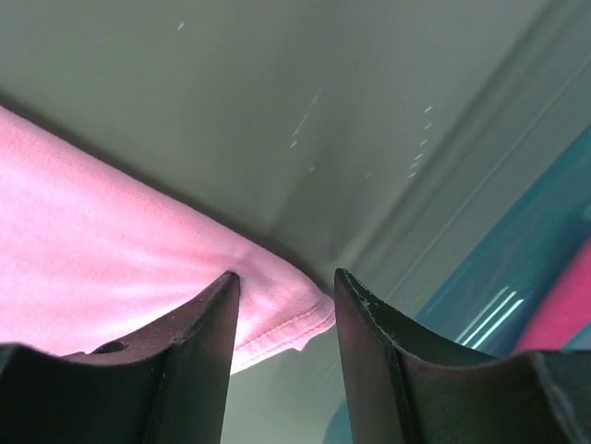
Judging by eye, the point at (316, 221) is 14.6 cm from the camera.
The distance from the camera to the point at (317, 400) is 20.7 cm.
The depth of the point at (420, 72) is 12.5 cm.
